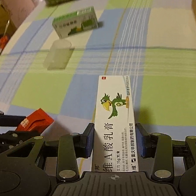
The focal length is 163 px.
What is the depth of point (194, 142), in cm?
7.7
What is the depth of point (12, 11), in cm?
98.6
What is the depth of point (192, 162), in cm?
6.4
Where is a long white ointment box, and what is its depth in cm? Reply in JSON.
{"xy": [115, 122], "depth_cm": 14.1}
